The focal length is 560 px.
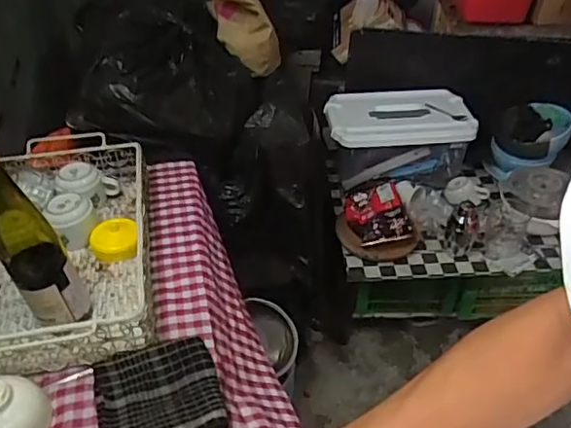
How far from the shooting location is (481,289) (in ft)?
4.84

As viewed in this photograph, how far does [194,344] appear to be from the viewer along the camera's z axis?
72.6 centimetres

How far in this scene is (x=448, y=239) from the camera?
1.35 metres

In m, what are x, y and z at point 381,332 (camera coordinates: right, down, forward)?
(0.275, 0.338, 1.601)

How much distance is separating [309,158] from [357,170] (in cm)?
33.5

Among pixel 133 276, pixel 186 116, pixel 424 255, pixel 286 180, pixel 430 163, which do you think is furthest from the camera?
pixel 430 163

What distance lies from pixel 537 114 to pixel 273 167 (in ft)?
2.69

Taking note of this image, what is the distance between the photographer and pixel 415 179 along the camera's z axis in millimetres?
1494

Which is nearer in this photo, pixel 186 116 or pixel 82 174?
pixel 82 174

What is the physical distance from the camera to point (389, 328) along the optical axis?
1589 millimetres

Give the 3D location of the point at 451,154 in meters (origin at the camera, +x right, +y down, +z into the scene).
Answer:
(0.444, -0.160, 1.499)

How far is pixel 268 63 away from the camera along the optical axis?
48.89 inches

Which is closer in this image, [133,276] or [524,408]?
[524,408]

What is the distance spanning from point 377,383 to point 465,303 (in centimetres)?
32.1

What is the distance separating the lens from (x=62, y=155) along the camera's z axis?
3.045 feet

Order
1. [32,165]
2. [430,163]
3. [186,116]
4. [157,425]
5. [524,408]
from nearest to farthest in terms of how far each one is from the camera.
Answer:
[524,408] < [157,425] < [32,165] < [186,116] < [430,163]

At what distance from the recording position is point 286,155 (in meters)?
1.13

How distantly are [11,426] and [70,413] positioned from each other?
2.76 inches

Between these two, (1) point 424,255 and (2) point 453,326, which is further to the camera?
(2) point 453,326

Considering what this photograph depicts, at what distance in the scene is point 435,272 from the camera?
4.372ft

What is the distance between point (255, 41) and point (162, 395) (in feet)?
2.60

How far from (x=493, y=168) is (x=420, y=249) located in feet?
1.39

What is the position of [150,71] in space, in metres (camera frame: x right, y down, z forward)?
(-0.257, -0.270, 1.055)
